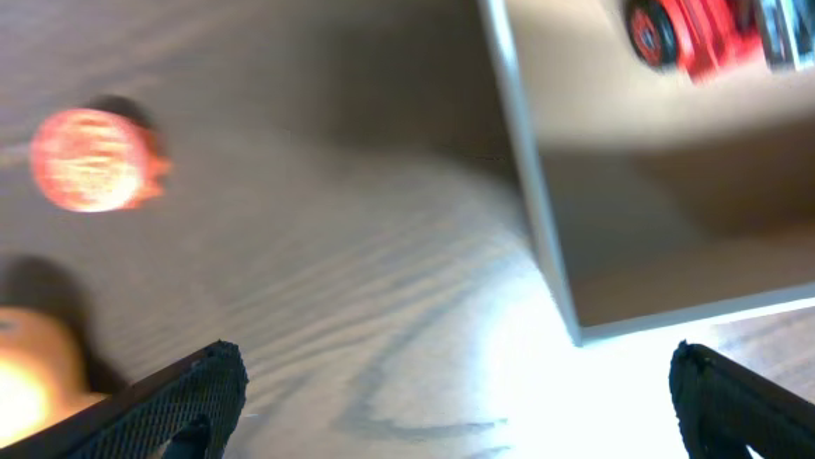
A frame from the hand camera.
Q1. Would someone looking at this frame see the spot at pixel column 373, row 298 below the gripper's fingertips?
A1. no

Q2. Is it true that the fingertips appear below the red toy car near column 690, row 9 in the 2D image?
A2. yes

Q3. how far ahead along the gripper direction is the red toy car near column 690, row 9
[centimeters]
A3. about 12.4 centimeters

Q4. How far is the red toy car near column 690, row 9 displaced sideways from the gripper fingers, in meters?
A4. right: 0.094 meters

